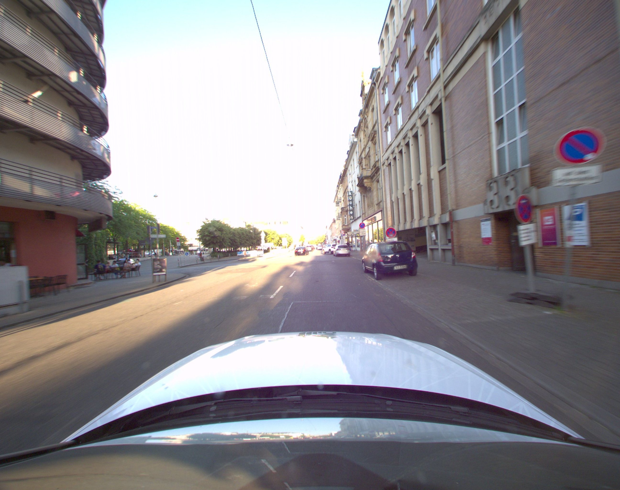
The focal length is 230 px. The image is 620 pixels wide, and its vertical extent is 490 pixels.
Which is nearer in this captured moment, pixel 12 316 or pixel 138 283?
pixel 12 316

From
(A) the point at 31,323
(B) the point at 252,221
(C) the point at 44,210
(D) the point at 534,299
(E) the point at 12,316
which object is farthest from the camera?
(B) the point at 252,221

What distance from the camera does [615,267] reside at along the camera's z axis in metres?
5.06

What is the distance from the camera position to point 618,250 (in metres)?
4.99

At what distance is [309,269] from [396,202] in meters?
9.64

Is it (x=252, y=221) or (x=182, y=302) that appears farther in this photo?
(x=252, y=221)

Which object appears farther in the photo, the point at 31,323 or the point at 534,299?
the point at 31,323

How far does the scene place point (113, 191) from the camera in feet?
116

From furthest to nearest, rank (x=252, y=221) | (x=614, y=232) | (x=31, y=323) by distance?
(x=252, y=221) → (x=31, y=323) → (x=614, y=232)

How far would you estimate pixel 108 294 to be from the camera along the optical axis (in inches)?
370

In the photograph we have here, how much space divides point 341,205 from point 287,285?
54.3 m

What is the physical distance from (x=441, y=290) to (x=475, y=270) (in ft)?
10.8

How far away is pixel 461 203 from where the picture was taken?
33.7 ft

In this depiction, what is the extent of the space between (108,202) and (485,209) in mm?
18569

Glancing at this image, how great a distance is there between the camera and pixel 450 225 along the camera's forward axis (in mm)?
10816

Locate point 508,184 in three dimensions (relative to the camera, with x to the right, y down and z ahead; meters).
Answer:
(6.27, -1.87, 7.48)

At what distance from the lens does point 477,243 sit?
30.8 ft

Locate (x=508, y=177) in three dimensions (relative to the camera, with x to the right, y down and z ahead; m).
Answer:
(6.22, -2.08, 7.42)

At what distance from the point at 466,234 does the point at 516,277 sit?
11.2 feet

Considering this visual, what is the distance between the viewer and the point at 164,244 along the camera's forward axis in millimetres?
63500

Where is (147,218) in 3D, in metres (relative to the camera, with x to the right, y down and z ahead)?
(-40.77, -6.11, 56.70)

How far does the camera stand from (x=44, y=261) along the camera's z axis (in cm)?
1053

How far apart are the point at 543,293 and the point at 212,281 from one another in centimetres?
1236
